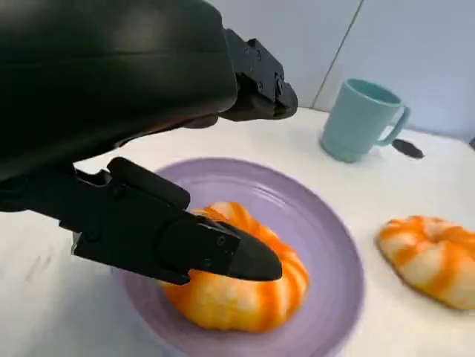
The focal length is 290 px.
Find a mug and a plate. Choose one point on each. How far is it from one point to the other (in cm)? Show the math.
Mug: pixel (360, 120), depth: about 37.4 cm
Plate: pixel (326, 246), depth: about 27.1 cm
Gap across the image: about 15.7 cm
Depth gap = 37.4 - 27.1 = 10.3 cm
Distance = sqrt(gap across the image^2 + depth gap^2) = sqrt(15.7^2 + 10.3^2) = 18.8 cm
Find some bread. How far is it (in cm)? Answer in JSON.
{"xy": [245, 298], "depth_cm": 18.0}
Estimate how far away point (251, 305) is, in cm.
18.0
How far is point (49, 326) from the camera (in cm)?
17.8
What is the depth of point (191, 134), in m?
0.377
